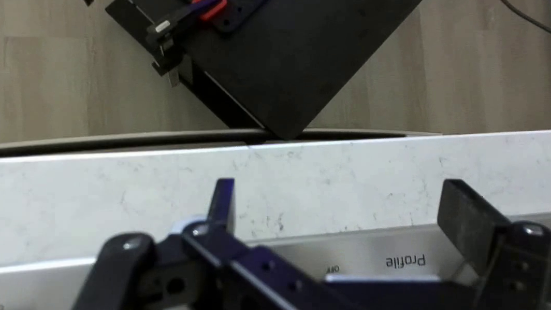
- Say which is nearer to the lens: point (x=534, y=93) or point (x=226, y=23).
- Point (x=226, y=23)
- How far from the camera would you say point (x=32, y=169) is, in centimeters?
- 24.9 cm
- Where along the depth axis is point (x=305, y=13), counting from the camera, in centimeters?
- 49.7 cm
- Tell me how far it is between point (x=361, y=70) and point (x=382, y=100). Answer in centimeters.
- 12.1 cm
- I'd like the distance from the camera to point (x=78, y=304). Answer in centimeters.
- 8.4 cm
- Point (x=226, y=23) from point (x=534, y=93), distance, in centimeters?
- 137.4 cm
